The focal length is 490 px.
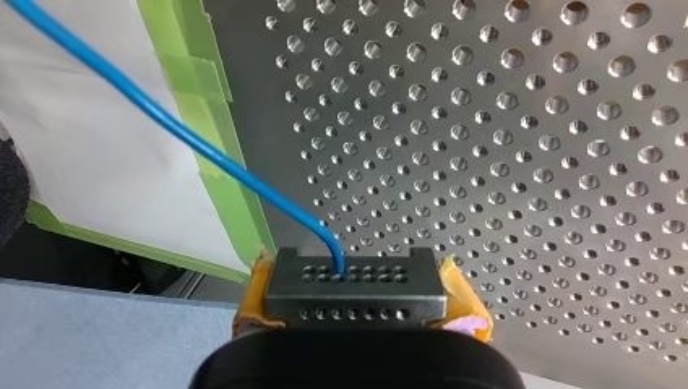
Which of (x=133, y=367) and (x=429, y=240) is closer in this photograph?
(x=429, y=240)

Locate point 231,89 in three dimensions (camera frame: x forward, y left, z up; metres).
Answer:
(0.273, 0.064, 0.066)

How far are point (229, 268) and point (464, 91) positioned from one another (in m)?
0.29

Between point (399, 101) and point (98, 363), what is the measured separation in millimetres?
486

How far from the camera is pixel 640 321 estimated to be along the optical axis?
283 millimetres

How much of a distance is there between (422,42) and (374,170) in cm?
8.5

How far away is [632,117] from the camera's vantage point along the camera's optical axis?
0.20m

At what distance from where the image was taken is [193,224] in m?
0.40

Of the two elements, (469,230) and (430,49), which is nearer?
(430,49)

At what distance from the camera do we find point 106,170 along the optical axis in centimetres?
40.2

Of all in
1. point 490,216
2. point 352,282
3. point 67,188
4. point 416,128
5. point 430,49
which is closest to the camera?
point 352,282

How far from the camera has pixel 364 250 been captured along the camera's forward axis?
13.22 inches

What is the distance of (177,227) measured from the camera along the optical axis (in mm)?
419

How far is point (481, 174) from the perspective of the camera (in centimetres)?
24.9

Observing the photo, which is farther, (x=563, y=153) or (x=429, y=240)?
(x=429, y=240)

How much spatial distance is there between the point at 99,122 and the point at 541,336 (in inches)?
13.56

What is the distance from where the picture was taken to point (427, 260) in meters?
0.12

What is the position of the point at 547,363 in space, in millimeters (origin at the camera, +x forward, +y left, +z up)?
(351, -144, -111)

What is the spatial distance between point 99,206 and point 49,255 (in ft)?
1.20

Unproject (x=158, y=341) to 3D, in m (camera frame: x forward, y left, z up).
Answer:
(0.495, 0.190, -0.134)

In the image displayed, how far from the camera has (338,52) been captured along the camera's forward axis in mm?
230

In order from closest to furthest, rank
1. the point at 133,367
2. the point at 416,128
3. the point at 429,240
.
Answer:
the point at 416,128, the point at 429,240, the point at 133,367

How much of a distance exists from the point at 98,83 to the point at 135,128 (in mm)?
36
